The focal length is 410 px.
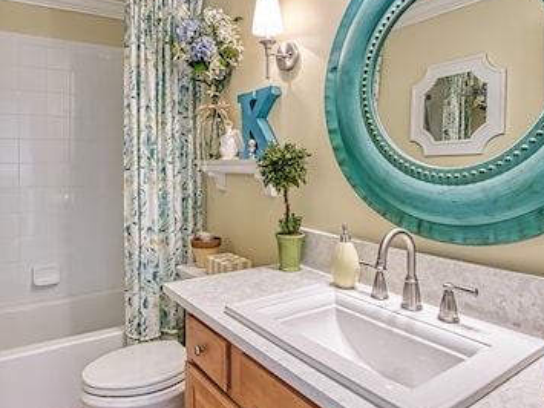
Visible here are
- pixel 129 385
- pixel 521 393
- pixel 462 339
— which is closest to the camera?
pixel 521 393

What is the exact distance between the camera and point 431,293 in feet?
4.17

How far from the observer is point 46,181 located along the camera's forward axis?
8.99 feet

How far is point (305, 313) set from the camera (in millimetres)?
1291

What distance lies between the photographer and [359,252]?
4.84ft

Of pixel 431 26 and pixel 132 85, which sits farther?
pixel 132 85

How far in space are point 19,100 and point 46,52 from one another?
0.38 meters

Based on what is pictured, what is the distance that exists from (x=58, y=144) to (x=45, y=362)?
1.47 m

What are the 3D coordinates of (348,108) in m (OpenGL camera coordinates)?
(0.27, 0.35, -1.49)

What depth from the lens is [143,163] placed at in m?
2.15

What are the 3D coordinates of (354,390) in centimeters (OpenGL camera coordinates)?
(15, -35, -82)

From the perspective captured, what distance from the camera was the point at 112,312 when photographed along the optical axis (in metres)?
3.03

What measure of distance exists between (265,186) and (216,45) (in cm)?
83

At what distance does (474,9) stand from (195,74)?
1.41 m

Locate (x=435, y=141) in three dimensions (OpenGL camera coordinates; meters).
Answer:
(0.49, 0.19, -1.27)

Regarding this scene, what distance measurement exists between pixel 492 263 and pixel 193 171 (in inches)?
64.7

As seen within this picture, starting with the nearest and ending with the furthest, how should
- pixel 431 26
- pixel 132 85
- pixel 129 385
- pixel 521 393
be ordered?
1. pixel 521 393
2. pixel 431 26
3. pixel 129 385
4. pixel 132 85

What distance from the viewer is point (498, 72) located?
1.13 meters

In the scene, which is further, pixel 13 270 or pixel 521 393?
pixel 13 270

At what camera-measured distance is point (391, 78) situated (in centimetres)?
137

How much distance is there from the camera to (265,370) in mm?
1026

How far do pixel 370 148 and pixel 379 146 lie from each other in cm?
3

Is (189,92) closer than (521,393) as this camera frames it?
No
